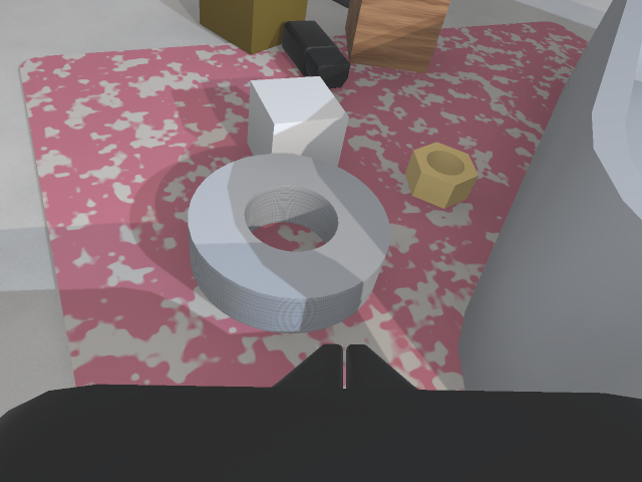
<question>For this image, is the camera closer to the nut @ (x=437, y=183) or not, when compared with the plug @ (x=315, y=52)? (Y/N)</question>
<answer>Y</answer>
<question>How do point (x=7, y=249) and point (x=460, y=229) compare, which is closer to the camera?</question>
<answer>Going with point (x=7, y=249).</answer>
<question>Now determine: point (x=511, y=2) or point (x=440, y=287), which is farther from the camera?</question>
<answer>That's point (x=511, y=2).</answer>
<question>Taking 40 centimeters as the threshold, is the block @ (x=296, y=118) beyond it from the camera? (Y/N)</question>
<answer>N</answer>
